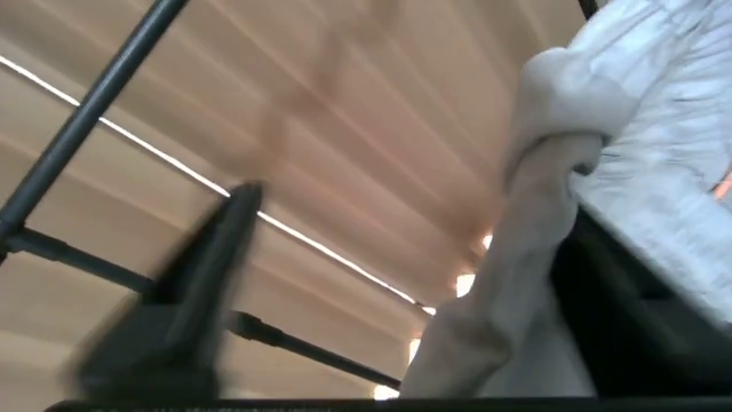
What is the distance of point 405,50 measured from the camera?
78.7 centimetres

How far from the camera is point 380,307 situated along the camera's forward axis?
0.994 meters

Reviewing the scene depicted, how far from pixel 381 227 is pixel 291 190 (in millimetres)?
253

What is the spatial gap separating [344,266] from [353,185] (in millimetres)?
202

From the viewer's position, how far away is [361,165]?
82.9cm

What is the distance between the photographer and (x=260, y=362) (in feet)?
2.986

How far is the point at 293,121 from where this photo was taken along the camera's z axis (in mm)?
731

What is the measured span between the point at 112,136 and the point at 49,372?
0.472 m

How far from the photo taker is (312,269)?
859mm

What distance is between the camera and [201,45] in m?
0.625

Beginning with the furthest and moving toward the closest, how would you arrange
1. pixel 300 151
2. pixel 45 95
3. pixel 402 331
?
pixel 402 331, pixel 300 151, pixel 45 95

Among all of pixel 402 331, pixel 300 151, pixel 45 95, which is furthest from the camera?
pixel 402 331

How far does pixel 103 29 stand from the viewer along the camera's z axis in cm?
56.9

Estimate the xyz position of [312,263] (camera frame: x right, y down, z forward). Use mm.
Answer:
(-111, 133, 852)

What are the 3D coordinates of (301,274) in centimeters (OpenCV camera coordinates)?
(-13.8, 15.6, 85.2)

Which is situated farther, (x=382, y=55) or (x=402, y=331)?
(x=402, y=331)

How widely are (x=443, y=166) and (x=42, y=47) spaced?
0.799m

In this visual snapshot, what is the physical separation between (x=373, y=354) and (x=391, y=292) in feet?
0.637

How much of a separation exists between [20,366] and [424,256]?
88.0 centimetres

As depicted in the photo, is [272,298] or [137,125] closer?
[137,125]

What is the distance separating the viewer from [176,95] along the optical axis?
634mm

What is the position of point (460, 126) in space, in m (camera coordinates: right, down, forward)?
(0.246, -0.197, 0.914)

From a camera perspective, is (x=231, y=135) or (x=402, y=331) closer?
(x=231, y=135)
